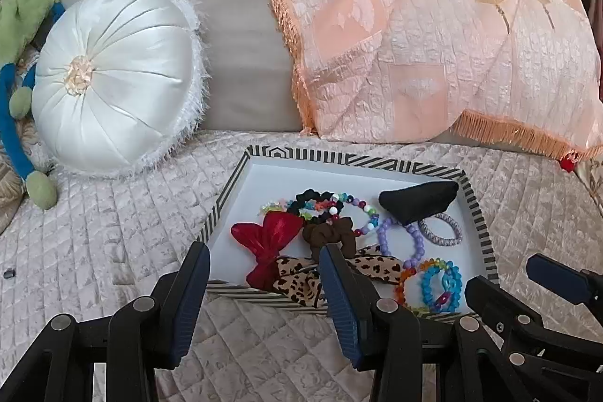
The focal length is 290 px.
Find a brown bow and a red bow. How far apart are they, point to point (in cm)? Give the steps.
Brown bow: pixel (328, 234), depth: about 28.0 cm
Red bow: pixel (267, 246), depth: about 29.9 cm
Difference in the image plane: about 6.2 cm
Depth difference = 29.9 - 28.0 = 1.9 cm
Total distance = sqrt(difference in the image plane^2 + depth difference^2) = sqrt(6.2^2 + 1.9^2) = 6.5 cm
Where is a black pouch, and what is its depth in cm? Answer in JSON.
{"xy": [417, 199], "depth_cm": 31.8}
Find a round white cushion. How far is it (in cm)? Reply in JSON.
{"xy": [111, 82], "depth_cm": 40.0}
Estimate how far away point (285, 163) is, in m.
0.435
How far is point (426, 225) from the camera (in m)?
0.326
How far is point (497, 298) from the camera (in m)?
0.096
